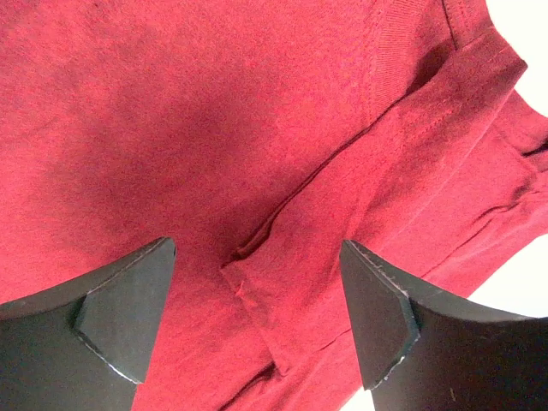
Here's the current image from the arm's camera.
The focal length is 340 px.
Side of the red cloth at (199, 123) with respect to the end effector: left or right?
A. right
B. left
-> B
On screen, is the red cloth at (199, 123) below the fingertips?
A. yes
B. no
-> B
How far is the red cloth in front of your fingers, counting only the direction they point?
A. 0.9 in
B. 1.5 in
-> B
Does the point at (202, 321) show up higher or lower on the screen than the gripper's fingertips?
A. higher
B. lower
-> B
